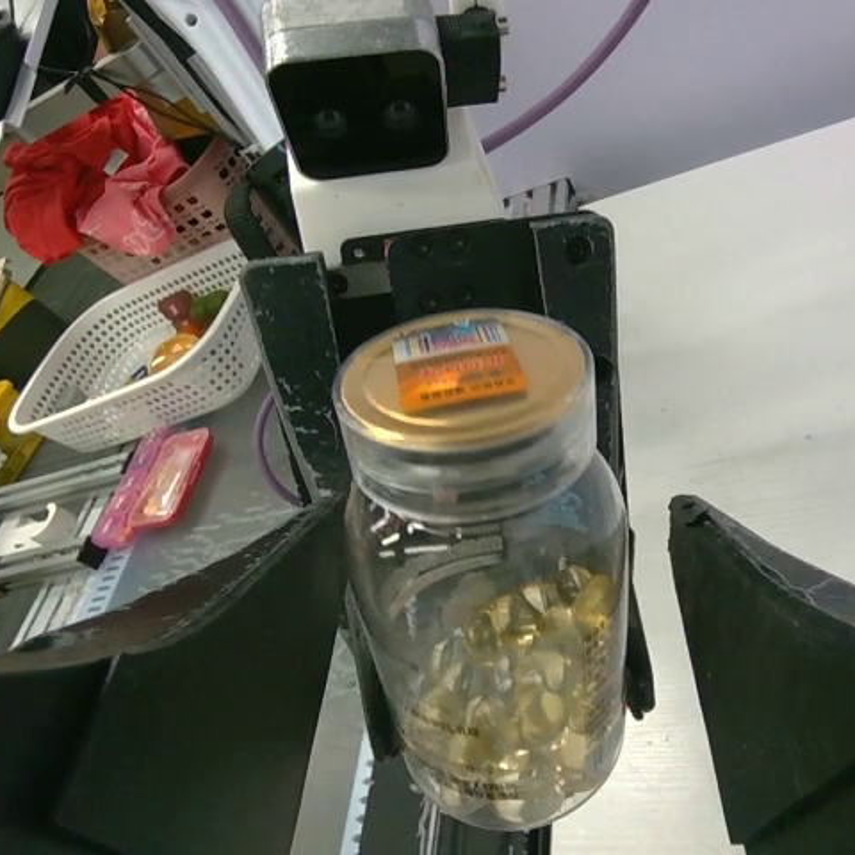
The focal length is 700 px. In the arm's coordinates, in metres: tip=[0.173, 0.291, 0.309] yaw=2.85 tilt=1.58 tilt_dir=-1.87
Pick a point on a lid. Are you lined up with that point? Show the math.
Lid: at (465, 408)
Going straight down, the gripper lands at: (734, 795)
Gap right in the image ≈ 0.014 m, after correcting for the viewing angle (in raw pixels, the point is left of the landing spot)
Gap up in the image ≈ -0.017 m, after correcting for the viewing angle (in raw pixels, the point is above the landing spot)
Image right, in the arm's axes = (cos(yaw), sin(yaw)) = (cos(2.85), sin(2.85)) = (-0.958, 0.287)
Image up, in the arm's axes = (-sin(yaw), cos(yaw)) = (-0.287, -0.958)
Move = gap right * image right + gap up * image up = 0.014 * (-0.958, 0.287) + (-0.017) * (-0.287, -0.958) = (-0.009, 0.020) m
Goal = tip + move = (0.173, 0.291) + (-0.009, 0.020) = (0.164, 0.311) m
Distance to move = sqrt((-0.009)^2 + 0.020^2) = 0.022 m
Lined up (within 0.02 m)? 0.022 >= 0.02, so no
